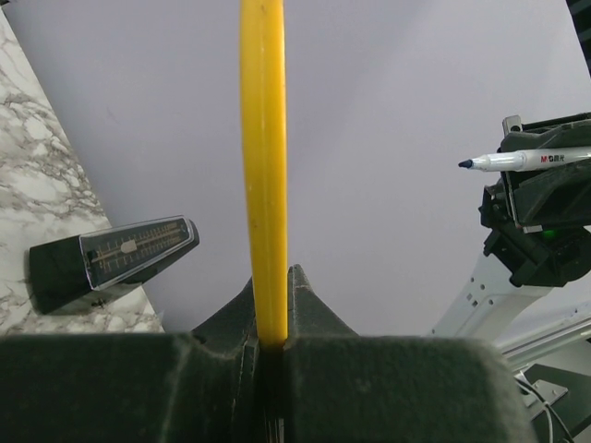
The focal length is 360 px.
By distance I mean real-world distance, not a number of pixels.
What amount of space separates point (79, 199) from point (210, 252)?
256 mm

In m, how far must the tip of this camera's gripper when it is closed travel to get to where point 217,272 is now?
0.636

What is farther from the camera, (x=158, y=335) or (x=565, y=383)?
(x=565, y=383)

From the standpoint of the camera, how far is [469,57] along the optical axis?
2.297ft

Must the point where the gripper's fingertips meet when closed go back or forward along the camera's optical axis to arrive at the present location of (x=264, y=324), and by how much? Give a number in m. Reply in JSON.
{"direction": "back", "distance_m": 0.070}

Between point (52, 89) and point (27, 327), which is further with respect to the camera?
point (52, 89)

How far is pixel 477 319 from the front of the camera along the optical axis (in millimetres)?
407

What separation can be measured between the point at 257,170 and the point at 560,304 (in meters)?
0.913

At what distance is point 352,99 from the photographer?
708 mm

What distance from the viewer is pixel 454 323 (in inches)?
16.94

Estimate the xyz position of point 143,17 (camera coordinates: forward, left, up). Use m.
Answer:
(0.690, 0.298, 0.402)

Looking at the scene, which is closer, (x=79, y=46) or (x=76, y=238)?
(x=76, y=238)

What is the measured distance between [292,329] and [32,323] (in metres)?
0.483

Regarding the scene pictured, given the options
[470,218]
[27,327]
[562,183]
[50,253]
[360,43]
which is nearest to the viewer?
[562,183]

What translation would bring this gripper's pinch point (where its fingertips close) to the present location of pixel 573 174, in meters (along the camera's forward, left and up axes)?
(0.025, -0.141, 0.044)

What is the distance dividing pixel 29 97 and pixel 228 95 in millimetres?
337

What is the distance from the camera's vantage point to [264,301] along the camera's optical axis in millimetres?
77

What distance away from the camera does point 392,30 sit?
2.266 feet

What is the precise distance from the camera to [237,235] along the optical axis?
750 mm

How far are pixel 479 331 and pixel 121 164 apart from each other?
2.260ft

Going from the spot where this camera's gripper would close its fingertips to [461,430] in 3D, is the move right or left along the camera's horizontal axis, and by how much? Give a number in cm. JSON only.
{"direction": "right", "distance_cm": 2.0}

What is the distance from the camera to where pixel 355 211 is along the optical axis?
2.431ft

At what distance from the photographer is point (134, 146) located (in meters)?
0.720

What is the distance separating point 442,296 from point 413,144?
32.9 cm

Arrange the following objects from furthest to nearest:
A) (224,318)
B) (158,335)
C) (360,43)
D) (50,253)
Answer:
1. (360,43)
2. (50,253)
3. (224,318)
4. (158,335)

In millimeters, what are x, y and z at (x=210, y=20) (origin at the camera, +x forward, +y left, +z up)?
(692, 170, 396)

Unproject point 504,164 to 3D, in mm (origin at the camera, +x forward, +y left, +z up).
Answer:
(164, -94, 28)
